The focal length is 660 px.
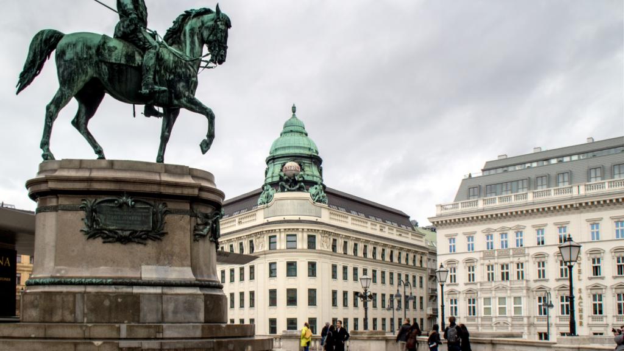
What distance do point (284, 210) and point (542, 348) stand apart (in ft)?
170

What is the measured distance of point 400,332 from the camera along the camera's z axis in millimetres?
23812

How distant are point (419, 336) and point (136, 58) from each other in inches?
773

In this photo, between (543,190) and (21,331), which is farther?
(543,190)

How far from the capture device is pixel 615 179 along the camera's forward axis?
63094 millimetres

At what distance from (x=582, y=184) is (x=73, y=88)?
200 feet

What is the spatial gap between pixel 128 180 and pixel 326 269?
6054cm

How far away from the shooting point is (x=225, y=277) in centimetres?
7756

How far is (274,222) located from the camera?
7069 centimetres

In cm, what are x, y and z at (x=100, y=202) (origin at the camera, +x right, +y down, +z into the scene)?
(-381, 49, 1178)

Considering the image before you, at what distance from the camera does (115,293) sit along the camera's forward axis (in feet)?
37.0

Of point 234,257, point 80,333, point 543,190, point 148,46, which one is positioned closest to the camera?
point 80,333

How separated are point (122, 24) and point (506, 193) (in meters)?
66.4

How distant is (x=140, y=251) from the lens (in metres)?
11.8

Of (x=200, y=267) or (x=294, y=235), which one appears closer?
(x=200, y=267)

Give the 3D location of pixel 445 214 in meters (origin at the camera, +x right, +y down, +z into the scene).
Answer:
(15.27, 4.42, 74.81)

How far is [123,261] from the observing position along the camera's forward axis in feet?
38.3

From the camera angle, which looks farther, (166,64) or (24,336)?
(166,64)

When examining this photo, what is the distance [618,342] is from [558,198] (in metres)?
54.8

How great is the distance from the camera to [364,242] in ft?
258

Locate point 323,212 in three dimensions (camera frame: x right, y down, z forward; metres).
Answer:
(1.25, 4.15, 72.62)

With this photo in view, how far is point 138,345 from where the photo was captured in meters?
10.7

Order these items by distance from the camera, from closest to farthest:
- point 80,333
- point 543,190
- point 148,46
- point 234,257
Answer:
point 80,333
point 148,46
point 234,257
point 543,190
